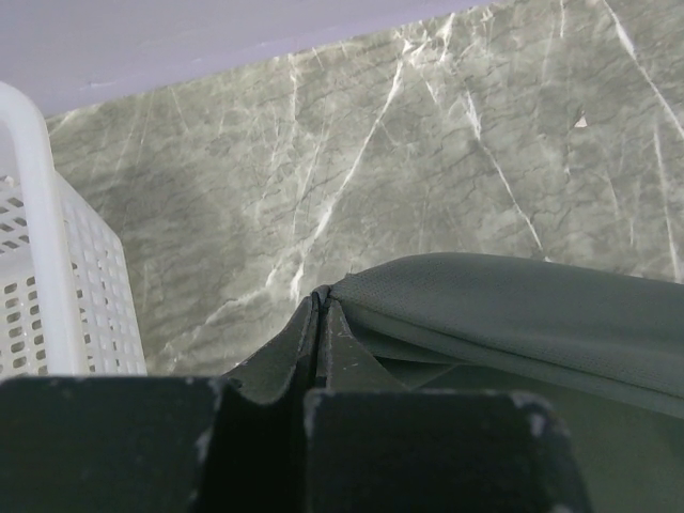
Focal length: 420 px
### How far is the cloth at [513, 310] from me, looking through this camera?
221 mm.

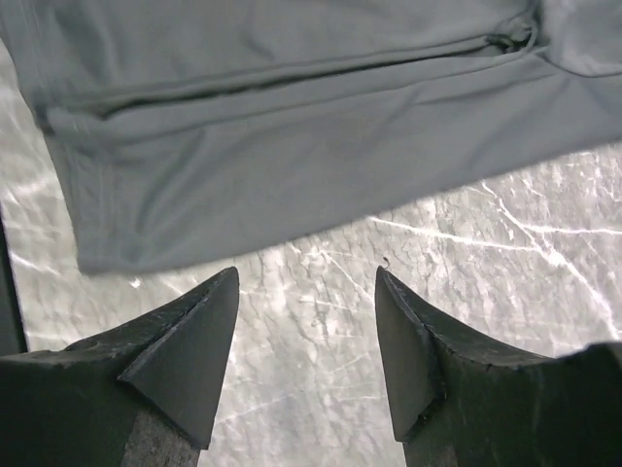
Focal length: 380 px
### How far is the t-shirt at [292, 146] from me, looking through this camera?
298 mm.

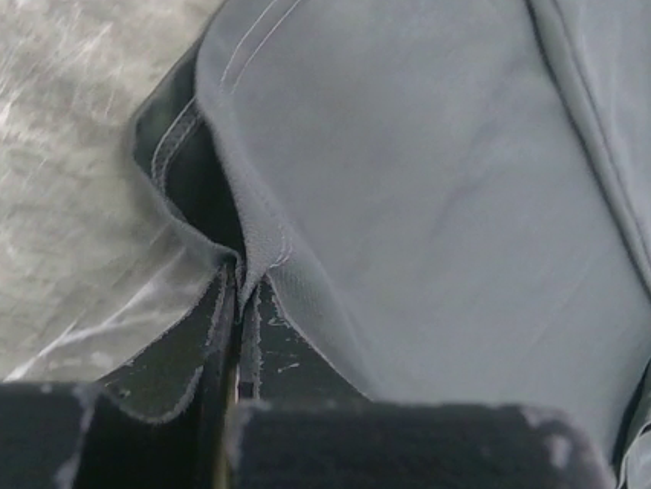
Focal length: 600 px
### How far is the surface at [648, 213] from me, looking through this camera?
359 mm.

